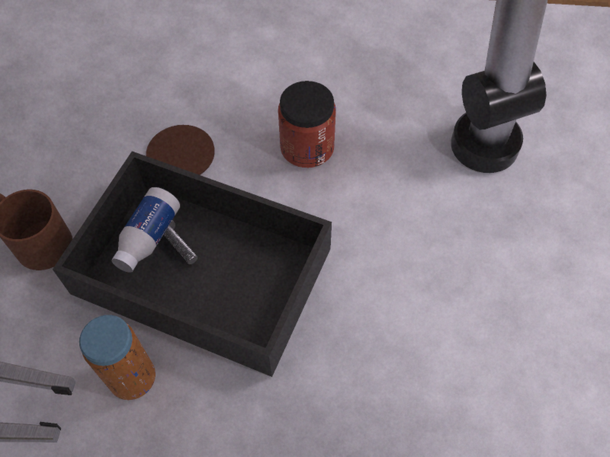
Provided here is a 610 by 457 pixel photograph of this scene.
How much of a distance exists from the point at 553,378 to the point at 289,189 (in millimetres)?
444

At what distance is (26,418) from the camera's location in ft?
2.82

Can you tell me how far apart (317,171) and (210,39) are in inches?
12.86

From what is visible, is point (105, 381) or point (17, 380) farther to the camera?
point (105, 381)

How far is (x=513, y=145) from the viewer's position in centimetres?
102.1

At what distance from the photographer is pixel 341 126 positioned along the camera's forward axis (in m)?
1.08

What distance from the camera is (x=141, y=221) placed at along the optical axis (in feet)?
2.97

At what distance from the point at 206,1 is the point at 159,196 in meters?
0.47

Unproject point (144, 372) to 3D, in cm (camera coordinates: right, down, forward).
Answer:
(-19.1, 17.1, 83.0)

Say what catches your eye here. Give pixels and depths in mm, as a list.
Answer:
- bolt [179, 244]: 953 mm
- coaster [183, 148]: 1061 mm

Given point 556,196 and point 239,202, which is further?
point 556,196

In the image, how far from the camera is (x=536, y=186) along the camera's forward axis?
1.03 meters

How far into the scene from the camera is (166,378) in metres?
0.88

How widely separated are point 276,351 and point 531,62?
0.49 meters

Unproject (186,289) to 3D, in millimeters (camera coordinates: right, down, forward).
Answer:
(-161, 82, 944)

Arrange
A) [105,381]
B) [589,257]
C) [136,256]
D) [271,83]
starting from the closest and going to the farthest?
[105,381] < [136,256] < [589,257] < [271,83]

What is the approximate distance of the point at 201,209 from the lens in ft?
3.31

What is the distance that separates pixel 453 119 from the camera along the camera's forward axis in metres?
1.09
